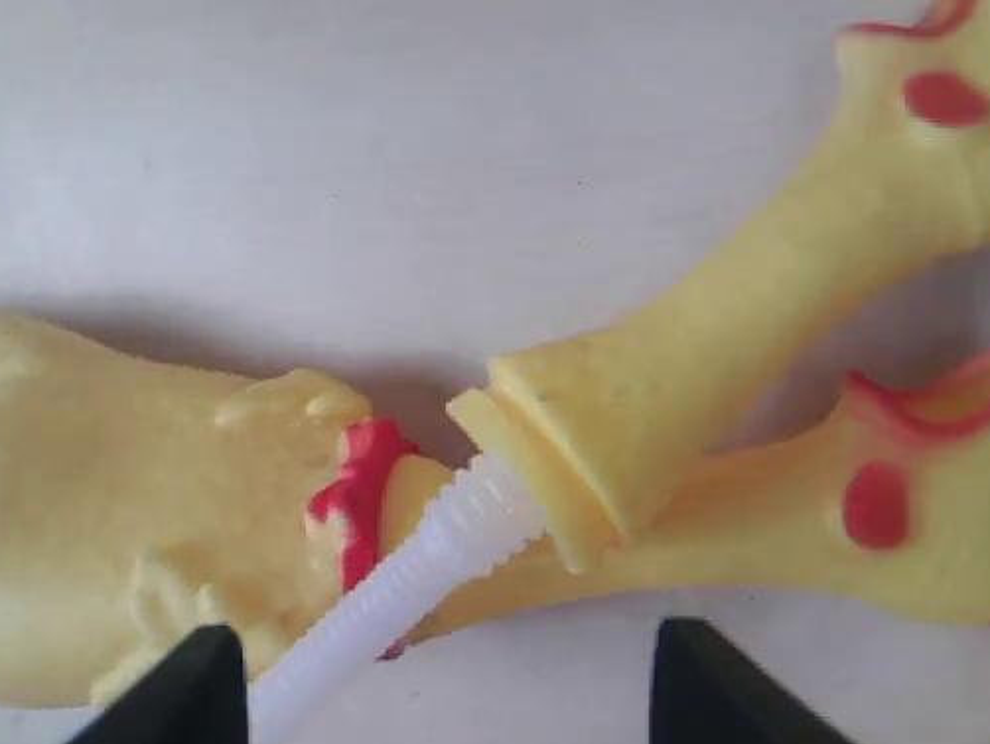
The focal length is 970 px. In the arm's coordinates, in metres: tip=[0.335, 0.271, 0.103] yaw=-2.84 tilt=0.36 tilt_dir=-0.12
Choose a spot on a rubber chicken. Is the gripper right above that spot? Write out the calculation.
Rubber chicken: pixel (945, 156)
Spot straight below the gripper: (560, 555)
Offset right in the picture ≈ 0.059 m
Offset up in the picture ≈ 0.071 m
Picture right, in the arm's axes = (cos(yaw), sin(yaw)) = (cos(-2.84), sin(-2.84)) = (-0.955, -0.297)
Picture up, in the arm's axes = (-sin(yaw), cos(yaw)) = (0.297, -0.955)
Move = offset right × picture right + offset up × picture up = 0.059 × (-0.955, -0.297) + 0.071 × (0.297, -0.955) = (-0.035, -0.085) m
Target = tip + move = (0.335, 0.271) + (-0.035, -0.085) = (0.300, 0.186) m
Distance to move = √((-0.035)² + (-0.085)²) = 0.092 m
Lined up (within 0.02 m)? 0.092 ≥ 0.02, so no
